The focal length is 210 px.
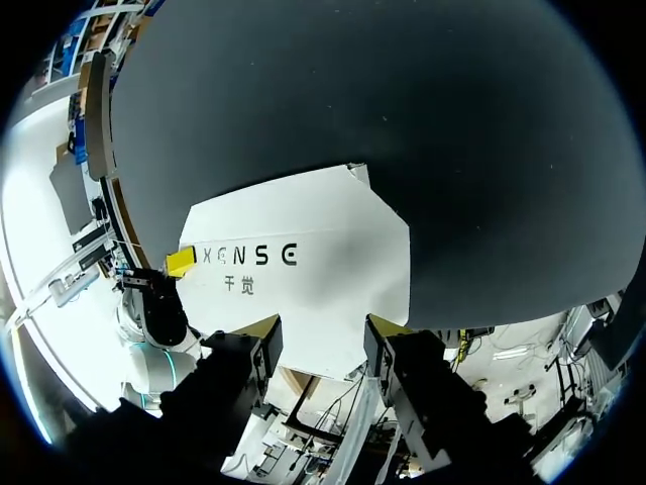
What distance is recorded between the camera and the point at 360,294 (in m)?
0.127

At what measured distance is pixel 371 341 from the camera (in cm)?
8.9

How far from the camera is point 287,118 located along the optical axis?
0.546ft

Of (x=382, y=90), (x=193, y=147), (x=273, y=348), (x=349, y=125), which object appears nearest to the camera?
(x=273, y=348)

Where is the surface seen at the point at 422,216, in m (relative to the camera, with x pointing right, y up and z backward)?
(0.079, 0.022, -0.160)

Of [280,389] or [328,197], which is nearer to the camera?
[328,197]

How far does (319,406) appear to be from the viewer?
2.331 metres

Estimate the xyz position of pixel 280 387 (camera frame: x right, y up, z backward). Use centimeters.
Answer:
(-68.5, -217.9, -262.9)

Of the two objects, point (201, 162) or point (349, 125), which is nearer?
point (349, 125)

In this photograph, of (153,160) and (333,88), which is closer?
(333,88)

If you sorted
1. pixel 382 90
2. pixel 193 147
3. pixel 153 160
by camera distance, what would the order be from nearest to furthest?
1. pixel 382 90
2. pixel 193 147
3. pixel 153 160

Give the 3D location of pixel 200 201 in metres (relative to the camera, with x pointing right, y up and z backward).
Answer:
(-0.177, 0.059, -0.261)

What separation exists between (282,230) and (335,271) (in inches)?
2.00

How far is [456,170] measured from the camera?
0.436ft

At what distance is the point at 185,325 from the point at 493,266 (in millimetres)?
379

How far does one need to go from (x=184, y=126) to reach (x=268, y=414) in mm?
5177

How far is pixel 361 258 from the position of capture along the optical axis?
12.9 centimetres

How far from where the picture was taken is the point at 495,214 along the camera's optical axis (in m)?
0.132

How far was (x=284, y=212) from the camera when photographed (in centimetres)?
15.5

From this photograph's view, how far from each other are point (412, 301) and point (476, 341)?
53.39 inches

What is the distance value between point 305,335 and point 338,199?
97 millimetres

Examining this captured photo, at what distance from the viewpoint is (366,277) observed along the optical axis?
12.7 centimetres

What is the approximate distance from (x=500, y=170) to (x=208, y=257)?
27.7cm
